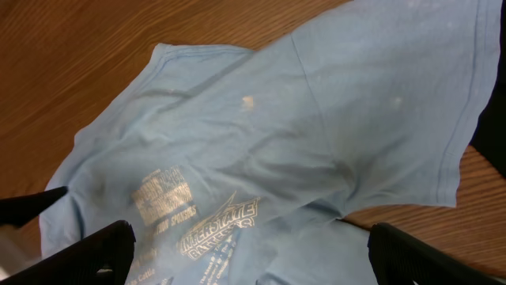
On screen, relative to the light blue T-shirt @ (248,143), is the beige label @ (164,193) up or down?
down

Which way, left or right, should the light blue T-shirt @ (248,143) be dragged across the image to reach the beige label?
left

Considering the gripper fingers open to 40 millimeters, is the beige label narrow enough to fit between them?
no

